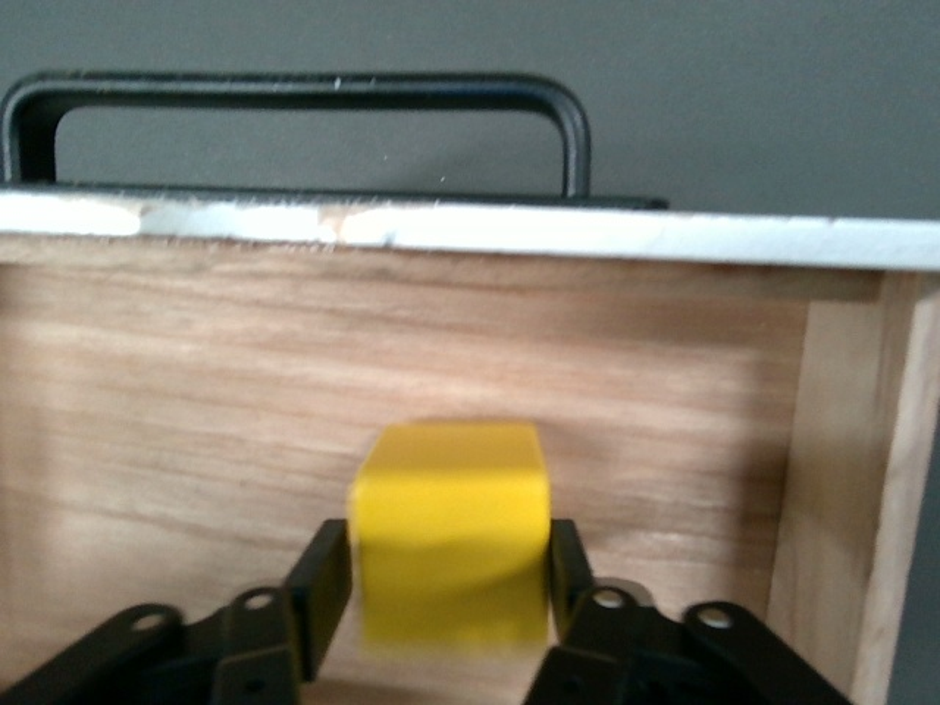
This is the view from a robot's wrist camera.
Question: If the image were flipped only top to bottom, which side of the block at (448, 498) would the handle be on, left or right?
Answer: left

Question: Which direction, left or right from the camera's perspective, does the block at (448, 498) travel if someone pushes it directly away from the handle?
Answer: right

Question: Scanning upward from the bottom edge of the image, which of the block at (448, 498) or the handle do you hit last?
Answer: the handle

